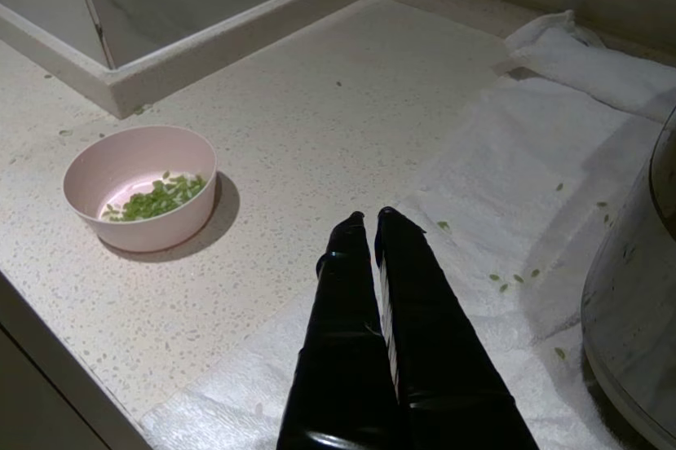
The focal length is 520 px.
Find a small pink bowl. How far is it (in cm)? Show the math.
Pixel: (117, 169)
Edges: (64, 188), (215, 188)
Apparent size = 215 - 64 = 151 px
Physical size: about 12.0 cm
Depth = focal length * physical size / apparent size = 520 * 12.0 / 151 = 41.3 cm
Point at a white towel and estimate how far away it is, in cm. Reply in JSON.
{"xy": [526, 185], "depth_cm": 45.3}
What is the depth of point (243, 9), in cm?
60.4
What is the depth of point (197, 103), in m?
0.556
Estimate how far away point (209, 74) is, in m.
0.593
